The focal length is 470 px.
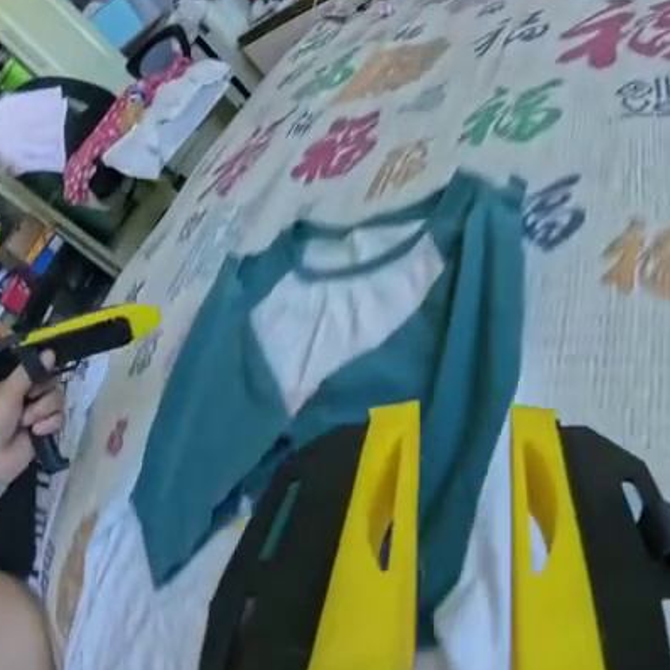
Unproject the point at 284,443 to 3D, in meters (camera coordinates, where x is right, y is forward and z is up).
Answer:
(-0.042, 0.375, -0.084)

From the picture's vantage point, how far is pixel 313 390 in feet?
1.298

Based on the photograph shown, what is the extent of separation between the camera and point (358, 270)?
1.470 feet

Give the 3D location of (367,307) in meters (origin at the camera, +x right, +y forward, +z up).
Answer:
(0.027, 0.411, 0.023)

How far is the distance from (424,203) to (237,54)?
1943mm

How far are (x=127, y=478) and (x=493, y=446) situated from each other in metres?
0.445

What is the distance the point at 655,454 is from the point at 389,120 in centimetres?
53.4

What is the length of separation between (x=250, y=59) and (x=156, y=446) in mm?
1969

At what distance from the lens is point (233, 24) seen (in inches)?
76.36

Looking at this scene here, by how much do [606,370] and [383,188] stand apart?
1.086 feet

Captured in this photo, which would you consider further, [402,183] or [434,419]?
[402,183]

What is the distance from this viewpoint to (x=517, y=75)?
49.5 centimetres

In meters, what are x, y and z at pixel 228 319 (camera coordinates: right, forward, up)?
(-0.115, 0.521, 0.018)

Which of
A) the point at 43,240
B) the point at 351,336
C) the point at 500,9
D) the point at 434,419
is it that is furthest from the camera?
the point at 43,240

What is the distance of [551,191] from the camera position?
0.356m

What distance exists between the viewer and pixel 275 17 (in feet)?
5.780

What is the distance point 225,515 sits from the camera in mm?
381

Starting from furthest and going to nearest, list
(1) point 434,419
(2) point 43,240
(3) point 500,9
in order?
(2) point 43,240 > (3) point 500,9 > (1) point 434,419

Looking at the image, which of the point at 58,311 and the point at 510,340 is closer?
the point at 510,340

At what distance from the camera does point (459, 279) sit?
13.02 inches

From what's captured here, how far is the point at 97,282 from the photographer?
2440 mm

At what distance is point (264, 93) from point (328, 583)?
126.9cm

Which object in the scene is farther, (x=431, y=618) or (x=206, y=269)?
(x=206, y=269)
